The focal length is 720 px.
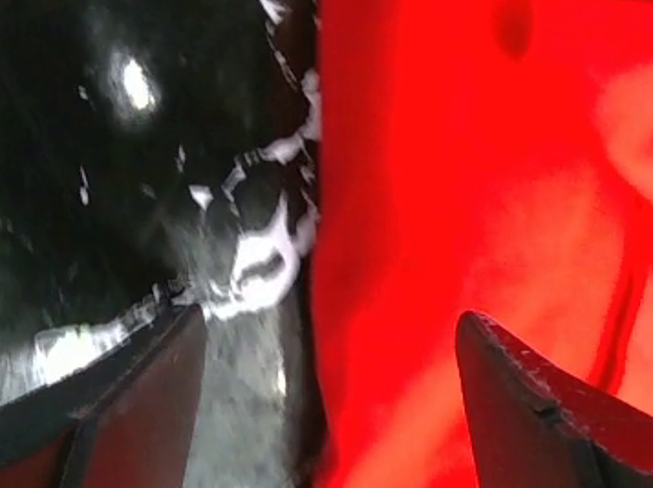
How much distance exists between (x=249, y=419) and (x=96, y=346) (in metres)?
0.045

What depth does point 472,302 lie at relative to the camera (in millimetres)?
167

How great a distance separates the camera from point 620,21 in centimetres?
14.2

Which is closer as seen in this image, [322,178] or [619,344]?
[322,178]

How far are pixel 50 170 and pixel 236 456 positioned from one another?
8.7 cm

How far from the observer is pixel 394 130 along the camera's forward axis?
141mm

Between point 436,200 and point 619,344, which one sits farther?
point 619,344

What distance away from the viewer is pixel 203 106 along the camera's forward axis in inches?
5.27

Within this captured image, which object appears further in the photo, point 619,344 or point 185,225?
point 619,344

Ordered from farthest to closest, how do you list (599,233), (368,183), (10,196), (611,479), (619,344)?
(619,344), (599,233), (368,183), (10,196), (611,479)

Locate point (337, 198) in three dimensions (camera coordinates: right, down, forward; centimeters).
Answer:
(0.2, -1.0, 15.0)

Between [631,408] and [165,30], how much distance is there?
96mm

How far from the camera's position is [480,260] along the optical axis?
0.162 metres

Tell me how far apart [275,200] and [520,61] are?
5.7 cm

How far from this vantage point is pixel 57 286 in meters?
0.138

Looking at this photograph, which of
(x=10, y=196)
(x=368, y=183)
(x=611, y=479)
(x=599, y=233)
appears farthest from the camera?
(x=599, y=233)

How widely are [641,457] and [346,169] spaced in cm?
8.6

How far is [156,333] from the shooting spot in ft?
0.412

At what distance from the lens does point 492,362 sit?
12.3 cm

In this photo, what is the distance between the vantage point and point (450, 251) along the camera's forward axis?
15.8cm

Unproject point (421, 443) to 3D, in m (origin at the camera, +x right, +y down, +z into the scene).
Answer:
(0.025, 0.051, 0.184)

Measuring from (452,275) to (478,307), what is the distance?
1.3cm

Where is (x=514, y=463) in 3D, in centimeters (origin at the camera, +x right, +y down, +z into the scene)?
(2.9, 3.3, 10.8)
